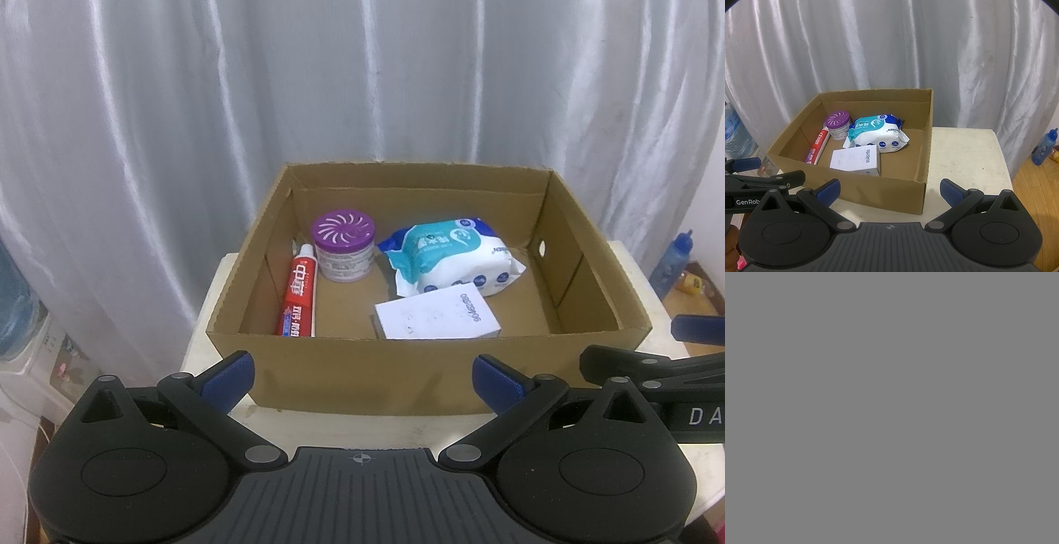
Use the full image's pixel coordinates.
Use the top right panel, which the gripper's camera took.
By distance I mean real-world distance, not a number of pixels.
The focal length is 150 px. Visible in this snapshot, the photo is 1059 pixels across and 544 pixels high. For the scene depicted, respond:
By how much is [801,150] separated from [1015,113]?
0.727 meters

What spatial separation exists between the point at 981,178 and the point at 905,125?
0.700ft

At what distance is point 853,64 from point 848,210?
1.405 ft

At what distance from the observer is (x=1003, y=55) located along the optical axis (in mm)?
369

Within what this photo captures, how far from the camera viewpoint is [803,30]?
36.7 cm

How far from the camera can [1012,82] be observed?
42.0cm

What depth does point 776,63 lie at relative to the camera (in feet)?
1.268

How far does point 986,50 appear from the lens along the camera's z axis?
1.002 ft

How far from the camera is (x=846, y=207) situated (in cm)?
26.6

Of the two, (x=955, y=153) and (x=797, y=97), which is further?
(x=797, y=97)

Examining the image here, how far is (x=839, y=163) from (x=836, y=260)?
0.260m

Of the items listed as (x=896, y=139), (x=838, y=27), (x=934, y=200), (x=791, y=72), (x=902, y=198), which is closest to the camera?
(x=902, y=198)

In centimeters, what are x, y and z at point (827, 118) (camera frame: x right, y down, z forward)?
(-17.0, -7.1, 38.3)

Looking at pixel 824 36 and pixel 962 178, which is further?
pixel 824 36

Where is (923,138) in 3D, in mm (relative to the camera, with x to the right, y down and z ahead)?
(69, -16, 350)

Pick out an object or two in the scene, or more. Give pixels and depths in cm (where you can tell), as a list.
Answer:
- large water jug (735, 134)
- red toothpaste tube (818, 146): 35.8 cm
- white table (965, 150): 31.7 cm
- blue bottle (1045, 146)
- purple-lidded air freshener tub (839, 124): 35.6 cm
- small white carton (855, 159): 28.7 cm

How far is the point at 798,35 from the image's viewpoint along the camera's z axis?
0.373 m

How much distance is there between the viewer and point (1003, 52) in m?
0.363
